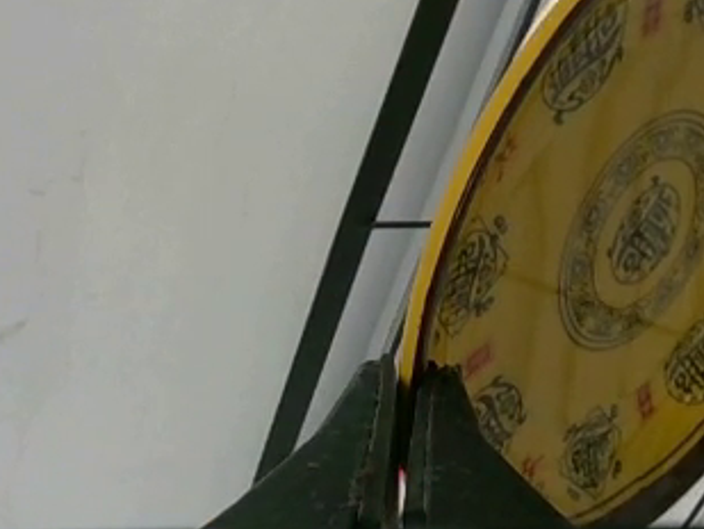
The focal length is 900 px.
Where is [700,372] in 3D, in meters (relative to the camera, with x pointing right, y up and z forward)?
(0.085, -0.026, 0.208)

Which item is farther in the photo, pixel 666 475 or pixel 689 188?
pixel 666 475

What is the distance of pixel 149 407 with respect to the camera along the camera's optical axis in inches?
20.40

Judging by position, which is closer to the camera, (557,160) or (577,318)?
(557,160)

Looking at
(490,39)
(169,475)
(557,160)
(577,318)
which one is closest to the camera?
(557,160)

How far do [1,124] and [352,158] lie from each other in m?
0.179

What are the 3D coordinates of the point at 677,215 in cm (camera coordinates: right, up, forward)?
(7.1, 1.1, 18.9)

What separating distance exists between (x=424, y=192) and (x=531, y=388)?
1.051 feet

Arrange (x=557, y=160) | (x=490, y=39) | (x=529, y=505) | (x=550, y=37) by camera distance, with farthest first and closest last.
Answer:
(x=490, y=39), (x=557, y=160), (x=550, y=37), (x=529, y=505)

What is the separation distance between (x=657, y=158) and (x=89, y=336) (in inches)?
13.86

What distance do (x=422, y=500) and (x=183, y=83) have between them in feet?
1.130

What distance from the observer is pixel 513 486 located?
9.1 cm

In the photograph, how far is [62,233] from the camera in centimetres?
42.1

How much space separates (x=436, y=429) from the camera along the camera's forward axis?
4.34 inches

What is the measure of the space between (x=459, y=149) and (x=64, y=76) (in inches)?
7.89

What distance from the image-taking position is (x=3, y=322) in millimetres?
434

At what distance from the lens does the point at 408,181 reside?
49.3cm

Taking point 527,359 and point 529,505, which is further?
point 527,359

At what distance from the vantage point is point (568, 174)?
0.535 ft

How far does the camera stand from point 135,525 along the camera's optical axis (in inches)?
22.69

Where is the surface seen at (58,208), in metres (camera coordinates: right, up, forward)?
(-0.129, 0.025, 0.413)

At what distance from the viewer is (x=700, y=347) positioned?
20.7 centimetres

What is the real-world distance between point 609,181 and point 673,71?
24 mm
